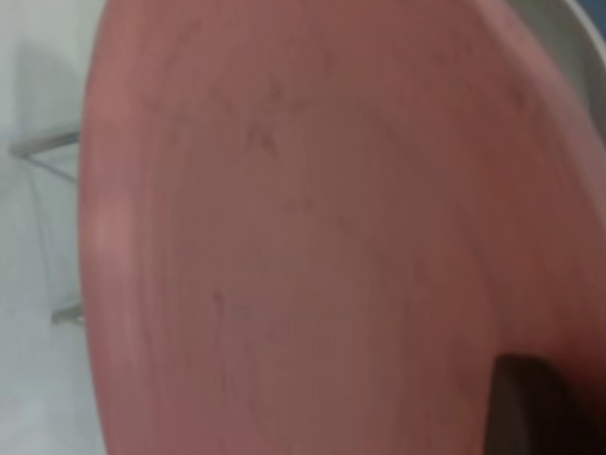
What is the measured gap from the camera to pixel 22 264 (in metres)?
0.358

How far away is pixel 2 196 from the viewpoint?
0.350 meters

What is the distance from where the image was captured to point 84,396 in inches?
15.08

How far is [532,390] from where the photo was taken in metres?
0.112

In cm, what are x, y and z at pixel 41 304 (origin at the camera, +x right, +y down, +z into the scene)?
(-13.3, 3.9, 36.6)

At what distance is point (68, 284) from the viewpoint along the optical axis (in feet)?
1.220

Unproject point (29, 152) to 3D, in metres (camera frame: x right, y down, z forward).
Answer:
(-0.134, -0.037, 0.354)

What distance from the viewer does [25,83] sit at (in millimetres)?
351

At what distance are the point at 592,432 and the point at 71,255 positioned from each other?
0.310 m

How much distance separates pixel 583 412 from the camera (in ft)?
0.381

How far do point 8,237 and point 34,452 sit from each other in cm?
11.2

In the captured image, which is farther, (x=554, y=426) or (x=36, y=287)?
(x=36, y=287)

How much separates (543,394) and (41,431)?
1.057ft

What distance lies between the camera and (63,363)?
0.375 meters

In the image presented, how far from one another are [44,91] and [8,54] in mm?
23

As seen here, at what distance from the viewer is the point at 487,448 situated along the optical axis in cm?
12.8

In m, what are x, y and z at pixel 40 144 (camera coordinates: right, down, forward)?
(-0.130, -0.041, 0.357)

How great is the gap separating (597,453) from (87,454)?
1.116ft

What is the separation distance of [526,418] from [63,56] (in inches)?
12.43
